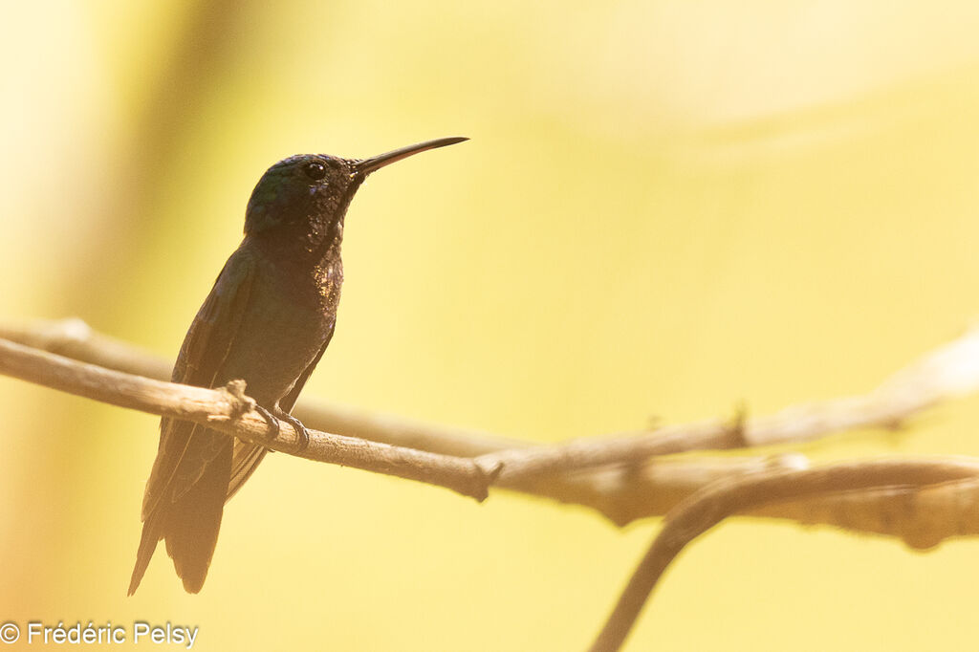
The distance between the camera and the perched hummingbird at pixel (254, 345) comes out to 191 millimeters.
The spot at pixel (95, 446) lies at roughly 257 millimeters from the camera.
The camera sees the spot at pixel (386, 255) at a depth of 249 millimeters.
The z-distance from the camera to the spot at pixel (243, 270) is 185 millimeters.
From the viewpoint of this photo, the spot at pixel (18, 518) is 231 millimeters away.
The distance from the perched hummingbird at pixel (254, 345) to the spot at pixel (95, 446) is 90 millimeters.
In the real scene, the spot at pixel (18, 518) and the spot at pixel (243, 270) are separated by 93 millimeters, point to point.
